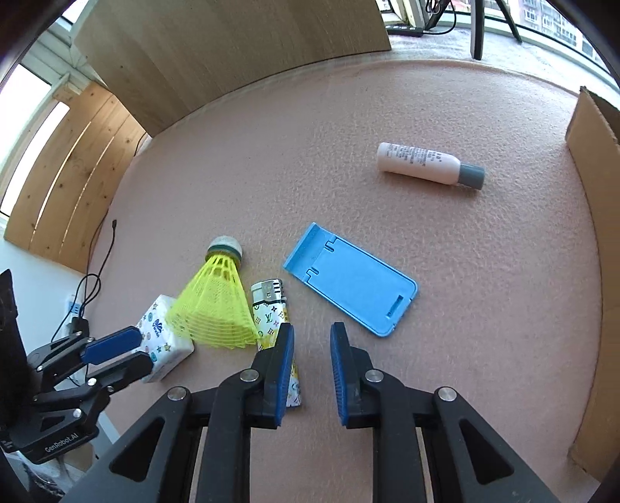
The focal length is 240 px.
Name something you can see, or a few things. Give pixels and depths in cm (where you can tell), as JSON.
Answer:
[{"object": "phone stand", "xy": [348, 289], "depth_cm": 13.5}, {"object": "grey cap", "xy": [472, 176], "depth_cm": 11.2}, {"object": "lighter", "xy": [271, 310], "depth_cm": 14.5}, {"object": "shuttlecock", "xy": [215, 306], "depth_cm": 13.4}, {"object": "open cardboard box", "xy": [597, 193]}]

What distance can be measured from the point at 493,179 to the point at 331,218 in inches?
4.66

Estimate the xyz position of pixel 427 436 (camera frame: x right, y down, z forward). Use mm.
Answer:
(40, 58, 60)

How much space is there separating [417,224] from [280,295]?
95 millimetres

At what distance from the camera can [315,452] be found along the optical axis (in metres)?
0.116

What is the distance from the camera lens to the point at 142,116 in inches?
14.18

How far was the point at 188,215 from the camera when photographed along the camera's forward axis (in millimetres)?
231

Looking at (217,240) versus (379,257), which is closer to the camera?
(379,257)

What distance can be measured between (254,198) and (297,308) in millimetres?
104

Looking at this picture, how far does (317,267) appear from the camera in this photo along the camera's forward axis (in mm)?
147

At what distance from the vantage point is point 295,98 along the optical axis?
223mm

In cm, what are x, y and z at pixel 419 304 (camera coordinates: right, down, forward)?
(5.9, 2.0, 12.0)

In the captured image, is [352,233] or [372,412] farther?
[352,233]

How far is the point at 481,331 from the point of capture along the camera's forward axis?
101 mm

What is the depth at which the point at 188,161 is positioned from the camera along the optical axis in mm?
276

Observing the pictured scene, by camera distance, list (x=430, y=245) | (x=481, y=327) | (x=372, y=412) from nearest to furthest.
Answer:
1. (x=372, y=412)
2. (x=481, y=327)
3. (x=430, y=245)

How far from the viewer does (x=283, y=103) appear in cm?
22.9

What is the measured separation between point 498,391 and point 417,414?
73mm
